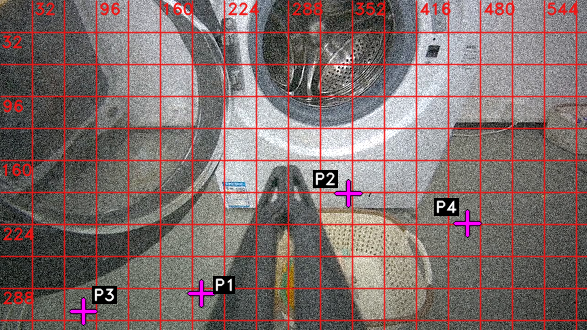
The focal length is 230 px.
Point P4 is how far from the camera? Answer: It's roughly 0.673 m from the lens.
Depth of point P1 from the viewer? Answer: Maybe 0.537 m.
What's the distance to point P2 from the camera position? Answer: It's about 0.656 m away.
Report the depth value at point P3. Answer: 0.506 m from the camera.
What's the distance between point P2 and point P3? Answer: Looks like 0.737 m.
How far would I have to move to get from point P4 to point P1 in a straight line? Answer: Looks like 0.791 m.
